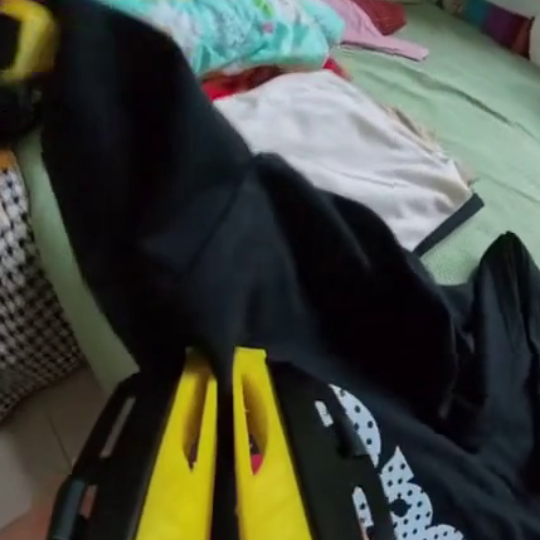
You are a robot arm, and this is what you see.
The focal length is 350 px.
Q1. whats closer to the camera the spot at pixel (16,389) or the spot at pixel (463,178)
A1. spot at pixel (463,178)

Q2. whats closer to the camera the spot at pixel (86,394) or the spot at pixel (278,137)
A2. spot at pixel (278,137)

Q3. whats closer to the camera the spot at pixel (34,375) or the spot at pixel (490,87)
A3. spot at pixel (34,375)

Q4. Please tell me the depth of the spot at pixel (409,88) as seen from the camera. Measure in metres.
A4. 0.777

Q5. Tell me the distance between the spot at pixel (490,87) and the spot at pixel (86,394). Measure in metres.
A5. 1.383

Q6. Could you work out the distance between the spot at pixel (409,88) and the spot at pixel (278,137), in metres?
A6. 0.576

